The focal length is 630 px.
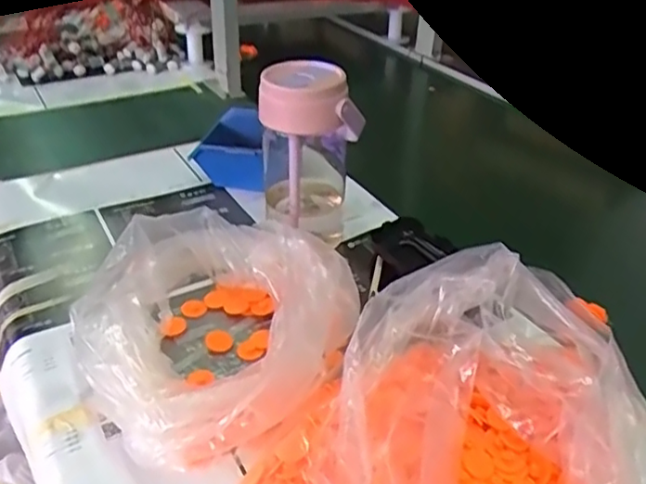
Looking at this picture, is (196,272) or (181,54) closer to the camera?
(196,272)

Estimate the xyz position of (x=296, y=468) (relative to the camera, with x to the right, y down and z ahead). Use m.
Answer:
(-0.017, 0.145, 0.399)

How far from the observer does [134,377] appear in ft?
1.427

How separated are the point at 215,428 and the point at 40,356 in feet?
0.644

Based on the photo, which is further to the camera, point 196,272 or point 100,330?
point 196,272

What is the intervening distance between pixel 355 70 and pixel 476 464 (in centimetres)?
114.9

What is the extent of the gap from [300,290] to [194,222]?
157mm

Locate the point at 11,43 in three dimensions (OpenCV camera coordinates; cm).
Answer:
(-48.5, -31.0, 97.5)

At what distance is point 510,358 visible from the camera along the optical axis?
415 millimetres

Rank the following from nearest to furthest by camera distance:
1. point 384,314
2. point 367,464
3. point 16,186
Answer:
point 367,464 → point 384,314 → point 16,186

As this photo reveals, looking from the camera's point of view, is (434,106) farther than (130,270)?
Yes

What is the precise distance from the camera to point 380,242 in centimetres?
57.6

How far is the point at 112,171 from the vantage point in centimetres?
77.5

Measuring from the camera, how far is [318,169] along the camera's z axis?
74.2 centimetres

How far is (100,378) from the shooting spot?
17.64 inches

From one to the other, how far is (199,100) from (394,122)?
49.0 centimetres

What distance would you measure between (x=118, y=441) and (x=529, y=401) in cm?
29.9

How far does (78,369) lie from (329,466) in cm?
21.5

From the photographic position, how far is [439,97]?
3.984 ft

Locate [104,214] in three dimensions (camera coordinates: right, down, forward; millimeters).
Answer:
(-235, -29, 674)

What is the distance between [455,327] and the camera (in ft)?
1.410

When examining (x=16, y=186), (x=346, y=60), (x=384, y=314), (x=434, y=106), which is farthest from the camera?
(x=346, y=60)

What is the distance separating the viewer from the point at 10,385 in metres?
0.502
